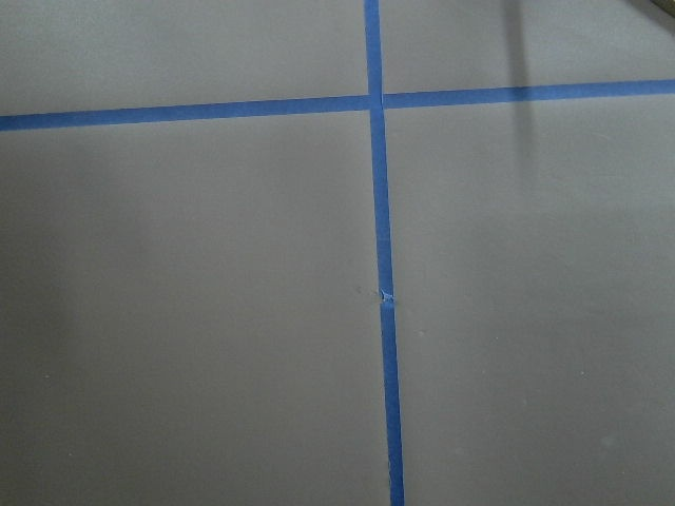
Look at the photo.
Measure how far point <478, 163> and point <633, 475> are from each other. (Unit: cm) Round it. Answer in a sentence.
The distance is about 25 cm.
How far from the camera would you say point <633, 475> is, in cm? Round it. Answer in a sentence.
I'd say 35 cm.
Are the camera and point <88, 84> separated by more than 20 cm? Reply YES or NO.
YES
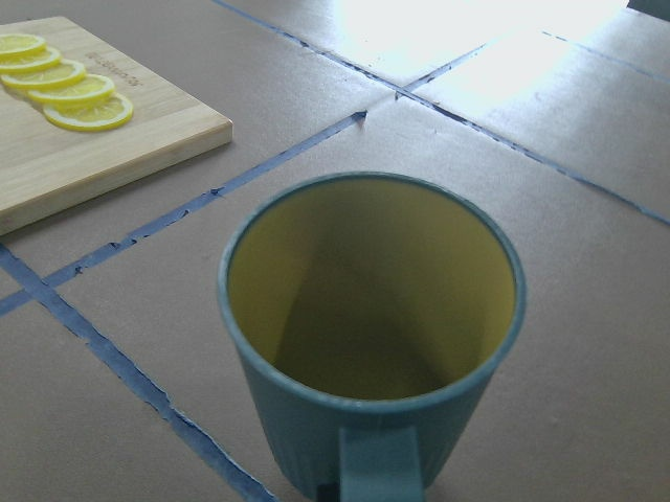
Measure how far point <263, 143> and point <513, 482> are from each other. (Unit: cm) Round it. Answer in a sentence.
The distance is about 30 cm.
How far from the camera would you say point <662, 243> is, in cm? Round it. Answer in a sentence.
I'd say 40 cm.
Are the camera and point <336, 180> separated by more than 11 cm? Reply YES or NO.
YES
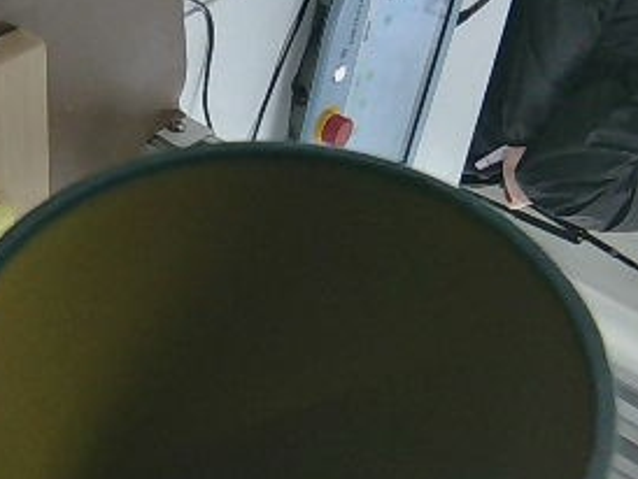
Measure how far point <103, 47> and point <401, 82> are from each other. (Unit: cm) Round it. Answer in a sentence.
The distance is about 58 cm.
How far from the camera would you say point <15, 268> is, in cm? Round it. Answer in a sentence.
I'd say 14 cm.
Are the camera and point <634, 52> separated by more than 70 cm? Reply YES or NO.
YES
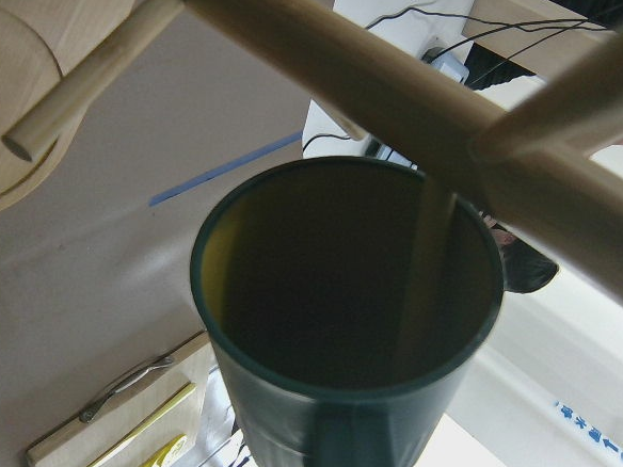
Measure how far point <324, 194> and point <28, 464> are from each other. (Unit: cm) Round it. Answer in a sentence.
The distance is about 53 cm.
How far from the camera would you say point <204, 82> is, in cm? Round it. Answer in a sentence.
I'd say 38 cm.
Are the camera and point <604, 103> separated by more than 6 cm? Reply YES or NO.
YES
